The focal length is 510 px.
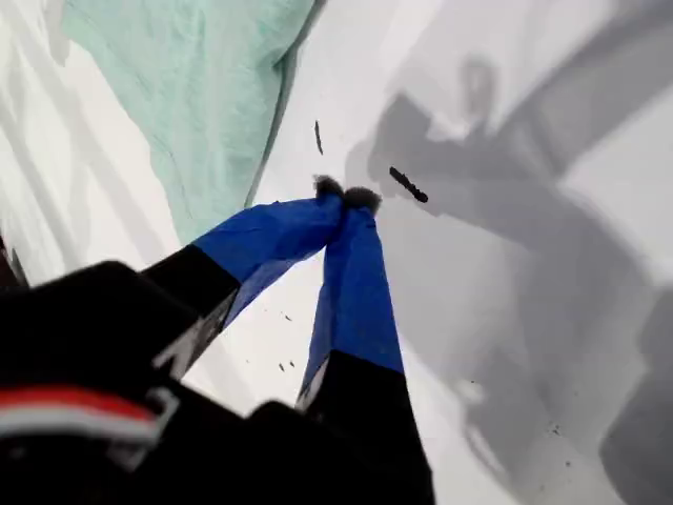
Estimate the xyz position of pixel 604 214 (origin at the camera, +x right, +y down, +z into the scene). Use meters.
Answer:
(0.067, -0.010, 0.129)

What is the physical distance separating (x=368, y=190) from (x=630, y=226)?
0.083 metres

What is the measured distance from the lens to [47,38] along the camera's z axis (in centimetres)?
36.2

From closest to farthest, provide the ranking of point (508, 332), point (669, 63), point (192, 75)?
point (669, 63) → point (508, 332) → point (192, 75)

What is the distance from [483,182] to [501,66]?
31 millimetres

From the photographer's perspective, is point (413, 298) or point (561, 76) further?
point (413, 298)

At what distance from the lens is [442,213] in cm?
16.3

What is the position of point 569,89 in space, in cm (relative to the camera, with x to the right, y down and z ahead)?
(5.7, -3.9, 12.5)

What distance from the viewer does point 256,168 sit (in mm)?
222

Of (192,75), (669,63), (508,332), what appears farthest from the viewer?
(192,75)

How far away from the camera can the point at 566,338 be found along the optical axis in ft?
0.480

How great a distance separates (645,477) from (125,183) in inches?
12.42

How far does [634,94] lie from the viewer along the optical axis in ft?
0.380

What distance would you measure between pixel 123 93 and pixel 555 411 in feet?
0.864

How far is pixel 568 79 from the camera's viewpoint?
0.125 meters

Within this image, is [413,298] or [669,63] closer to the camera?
[669,63]

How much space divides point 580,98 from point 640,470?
10.2cm

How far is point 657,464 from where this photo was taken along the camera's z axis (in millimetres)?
138

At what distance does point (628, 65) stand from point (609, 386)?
8.3 centimetres

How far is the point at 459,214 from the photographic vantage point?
6.23 inches

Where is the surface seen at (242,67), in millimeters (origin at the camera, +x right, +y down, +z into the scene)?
(-34, -68, 192)

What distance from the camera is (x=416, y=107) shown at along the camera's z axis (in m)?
0.157
